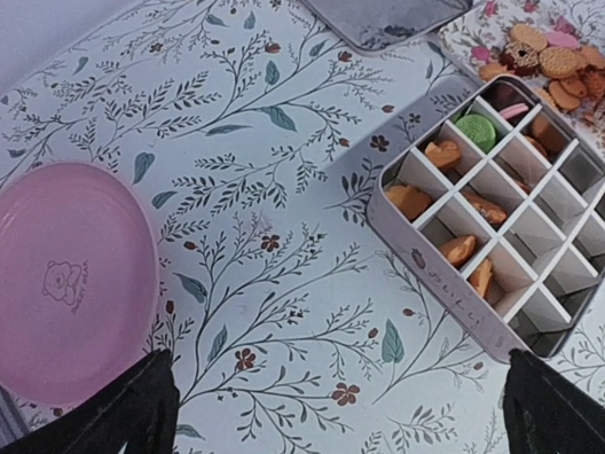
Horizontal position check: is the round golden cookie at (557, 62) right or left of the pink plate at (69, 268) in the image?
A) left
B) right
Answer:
B
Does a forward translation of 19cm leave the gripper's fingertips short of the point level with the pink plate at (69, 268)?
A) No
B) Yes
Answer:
A
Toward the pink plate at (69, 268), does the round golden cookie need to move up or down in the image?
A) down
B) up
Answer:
A
